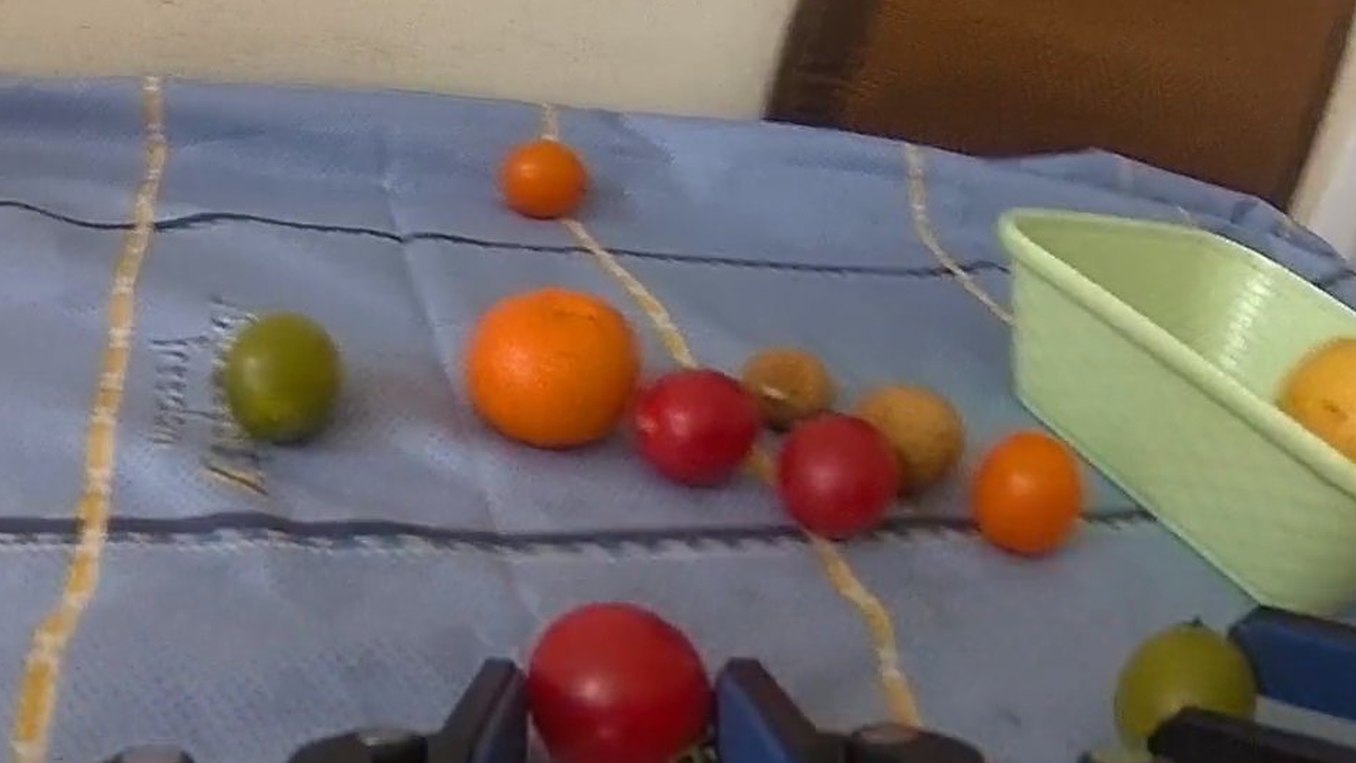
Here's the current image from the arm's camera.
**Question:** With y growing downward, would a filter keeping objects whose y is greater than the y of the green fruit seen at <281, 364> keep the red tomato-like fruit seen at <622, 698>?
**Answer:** yes

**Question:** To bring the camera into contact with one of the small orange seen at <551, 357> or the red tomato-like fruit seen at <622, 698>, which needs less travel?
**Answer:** the red tomato-like fruit

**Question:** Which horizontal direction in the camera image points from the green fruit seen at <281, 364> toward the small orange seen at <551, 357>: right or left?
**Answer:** right

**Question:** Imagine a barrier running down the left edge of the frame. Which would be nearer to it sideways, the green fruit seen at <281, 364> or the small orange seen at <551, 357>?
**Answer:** the green fruit

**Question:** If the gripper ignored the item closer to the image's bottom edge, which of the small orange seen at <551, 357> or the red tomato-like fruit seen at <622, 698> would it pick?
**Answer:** the small orange

